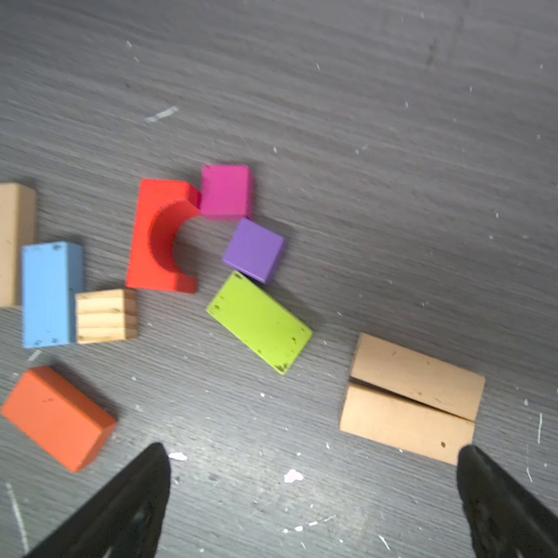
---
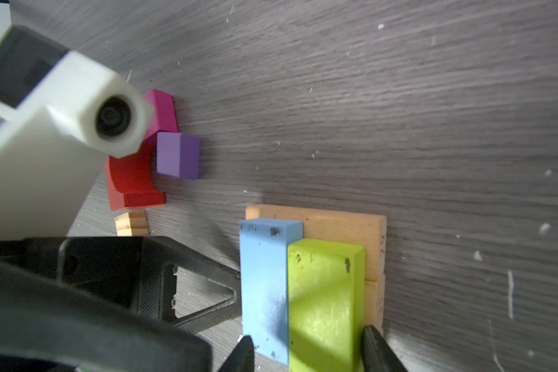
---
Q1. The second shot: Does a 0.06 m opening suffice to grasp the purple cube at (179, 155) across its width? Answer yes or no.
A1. yes

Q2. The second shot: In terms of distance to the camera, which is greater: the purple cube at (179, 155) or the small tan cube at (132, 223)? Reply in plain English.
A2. the small tan cube

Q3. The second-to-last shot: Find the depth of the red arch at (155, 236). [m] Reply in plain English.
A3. Approximately 0.187 m.

